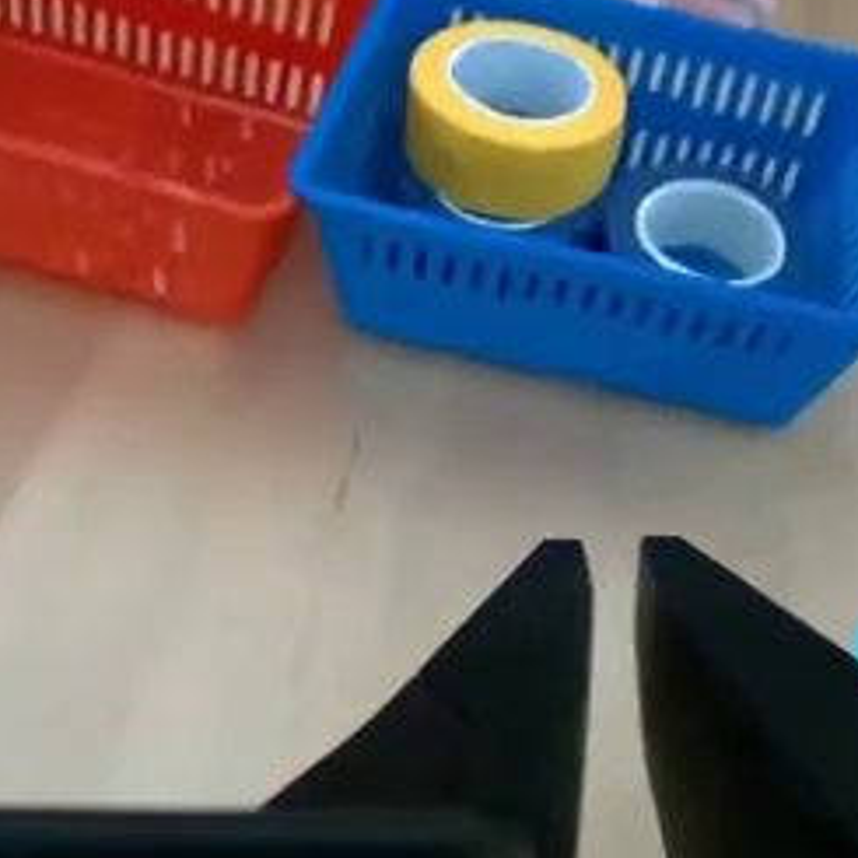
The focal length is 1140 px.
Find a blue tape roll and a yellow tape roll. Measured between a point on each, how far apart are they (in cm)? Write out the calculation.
Blue tape roll: at (705, 229), depth: about 33.7 cm
Yellow tape roll: at (516, 117), depth: about 33.3 cm
Gap in the image plane: about 6.5 cm
Depth gap = 33.7 - 33.3 = 0.4 cm
Distance = sqrt(gap in the image plane^2 + depth gap^2) = sqrt(6.5^2 + 0.4^2) = 6.5 cm
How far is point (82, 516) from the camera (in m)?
0.271
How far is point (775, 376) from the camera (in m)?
0.291
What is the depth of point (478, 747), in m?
0.065
